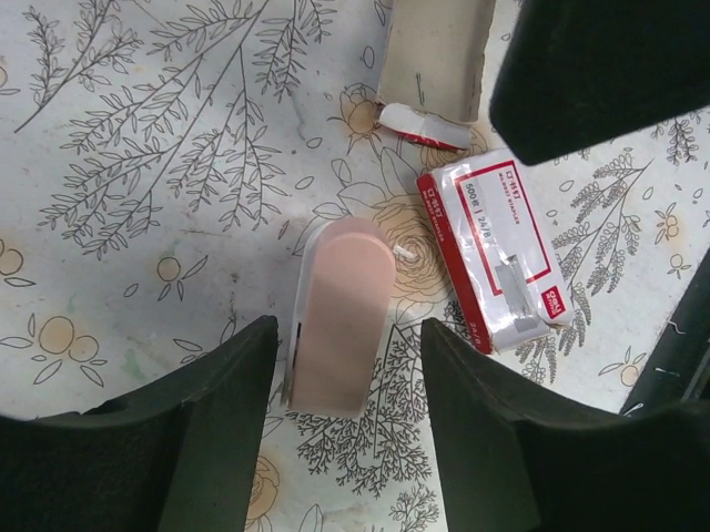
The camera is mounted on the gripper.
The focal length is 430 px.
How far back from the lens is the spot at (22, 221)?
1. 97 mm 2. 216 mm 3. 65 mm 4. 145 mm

4. 145 mm

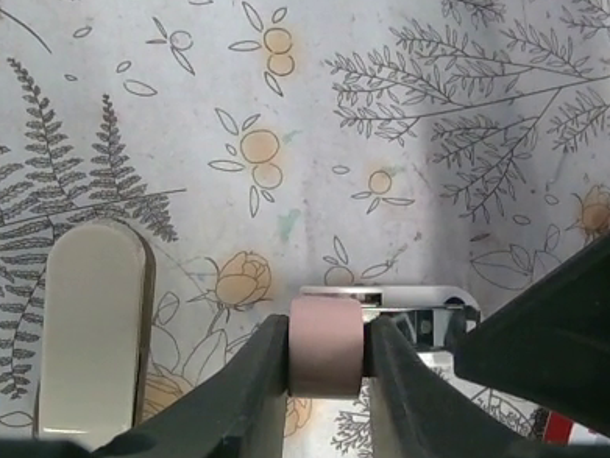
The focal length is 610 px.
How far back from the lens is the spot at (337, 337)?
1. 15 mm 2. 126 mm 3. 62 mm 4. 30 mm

2. 126 mm

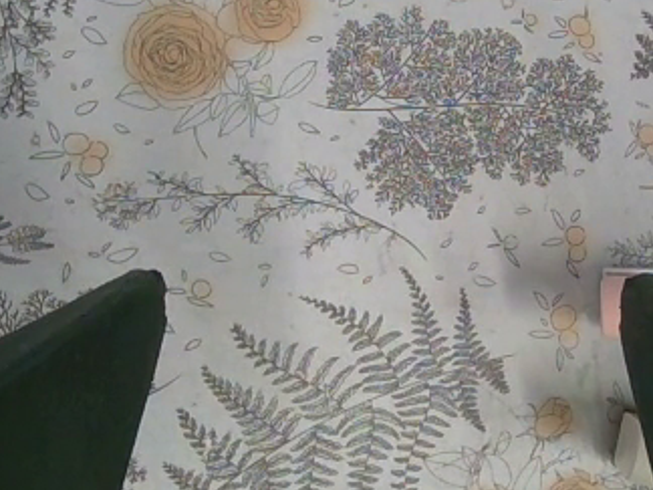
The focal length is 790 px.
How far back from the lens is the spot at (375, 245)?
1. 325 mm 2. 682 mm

1. 325 mm

